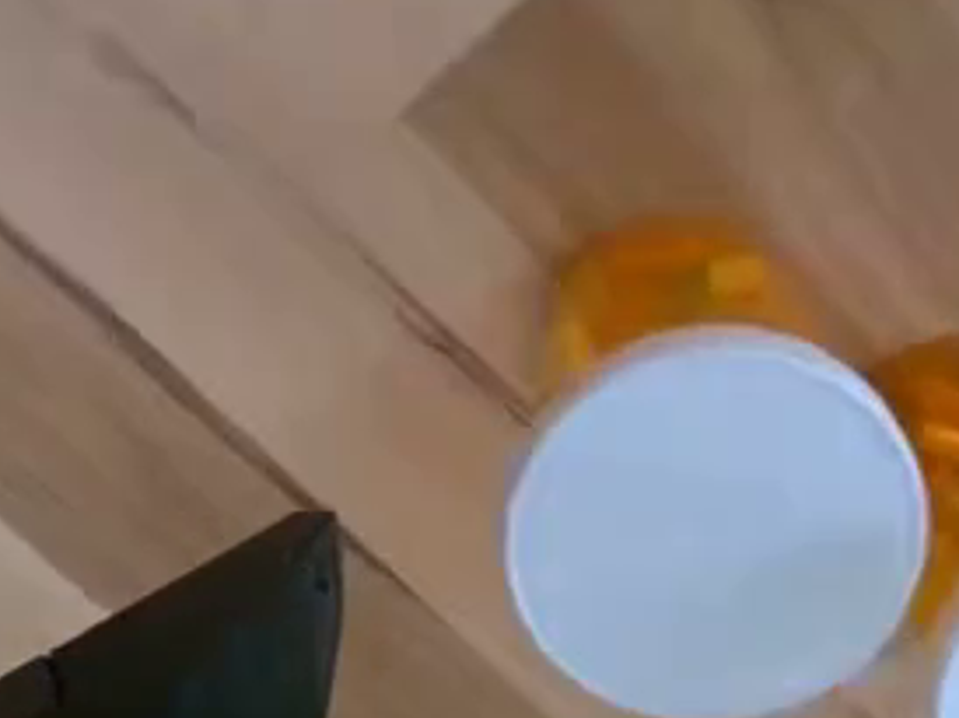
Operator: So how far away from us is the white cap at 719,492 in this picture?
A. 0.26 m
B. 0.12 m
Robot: B.
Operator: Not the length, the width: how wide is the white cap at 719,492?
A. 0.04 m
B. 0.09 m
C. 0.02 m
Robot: A.
